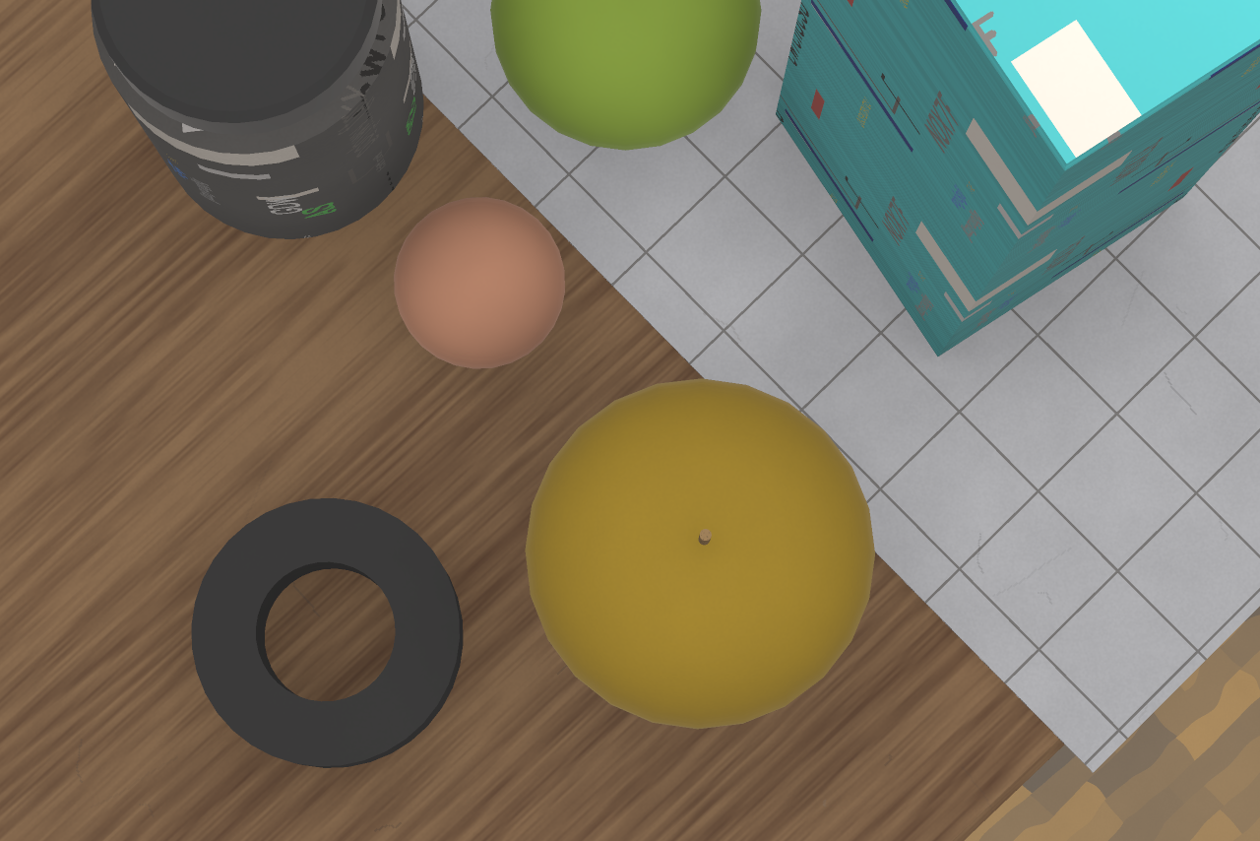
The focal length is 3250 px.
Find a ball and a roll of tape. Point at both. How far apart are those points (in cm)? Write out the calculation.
Ball: pixel (479, 283), depth: about 73.6 cm
Roll of tape: pixel (254, 592), depth: about 74.7 cm
Gap across the image: about 8.8 cm
Depth gap = 74.7 - 73.6 = 1.1 cm
Total distance = sqrt(gap across the image^2 + depth gap^2) = sqrt(8.8^2 + 1.1^2) = 8.9 cm
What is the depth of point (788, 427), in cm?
71.3
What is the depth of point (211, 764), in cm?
76.1
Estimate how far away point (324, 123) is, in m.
0.673
